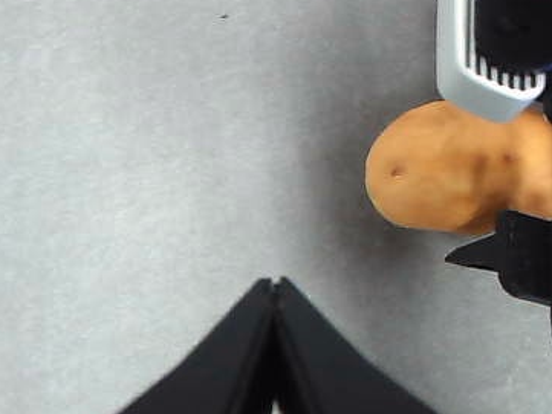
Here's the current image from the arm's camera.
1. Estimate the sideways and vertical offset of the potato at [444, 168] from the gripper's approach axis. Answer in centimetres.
7.0 cm to the right / 3.2 cm down
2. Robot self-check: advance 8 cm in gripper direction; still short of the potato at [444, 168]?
yes
